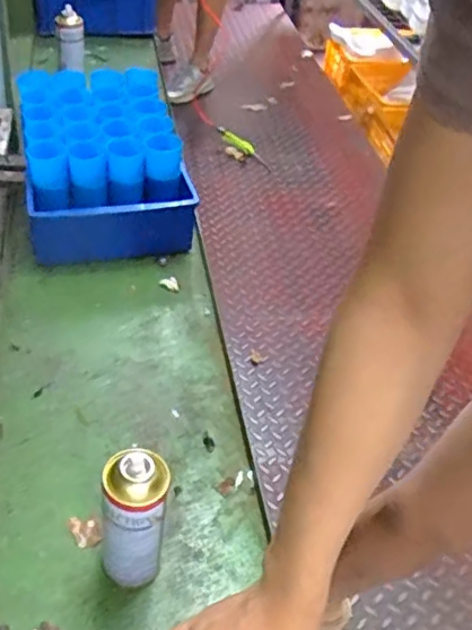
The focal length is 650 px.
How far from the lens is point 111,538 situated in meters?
0.619

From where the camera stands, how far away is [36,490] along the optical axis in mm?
721

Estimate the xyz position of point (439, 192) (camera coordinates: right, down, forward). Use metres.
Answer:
(0.102, -0.062, 0.343)

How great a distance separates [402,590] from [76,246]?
2.540ft

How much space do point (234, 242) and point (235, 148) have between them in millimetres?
440

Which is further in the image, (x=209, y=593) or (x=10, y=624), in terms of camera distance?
(x=209, y=593)

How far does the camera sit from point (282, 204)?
6.219ft

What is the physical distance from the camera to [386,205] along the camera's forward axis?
0.368 metres

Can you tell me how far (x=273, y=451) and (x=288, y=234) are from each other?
71.8 cm

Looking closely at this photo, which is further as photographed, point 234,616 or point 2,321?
point 2,321

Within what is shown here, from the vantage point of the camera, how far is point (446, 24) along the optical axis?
1.000 ft

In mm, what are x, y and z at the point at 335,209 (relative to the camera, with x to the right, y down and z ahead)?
(282, -302, 1903)

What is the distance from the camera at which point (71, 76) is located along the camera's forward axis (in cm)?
114.7

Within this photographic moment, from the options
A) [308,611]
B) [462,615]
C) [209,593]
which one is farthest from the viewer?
[462,615]

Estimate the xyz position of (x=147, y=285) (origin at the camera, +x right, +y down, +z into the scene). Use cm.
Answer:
(-14.0, -4.6, 100.6)

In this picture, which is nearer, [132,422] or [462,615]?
[132,422]

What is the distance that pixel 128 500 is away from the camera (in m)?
0.571

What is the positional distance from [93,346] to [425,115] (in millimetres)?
662

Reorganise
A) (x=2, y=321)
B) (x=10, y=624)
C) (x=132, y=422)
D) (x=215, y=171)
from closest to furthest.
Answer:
(x=10, y=624) < (x=132, y=422) < (x=2, y=321) < (x=215, y=171)

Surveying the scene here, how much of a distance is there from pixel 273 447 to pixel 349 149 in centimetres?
119.2

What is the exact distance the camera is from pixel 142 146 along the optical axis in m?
1.024

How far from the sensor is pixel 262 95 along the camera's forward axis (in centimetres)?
228.1

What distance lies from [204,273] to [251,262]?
0.676m
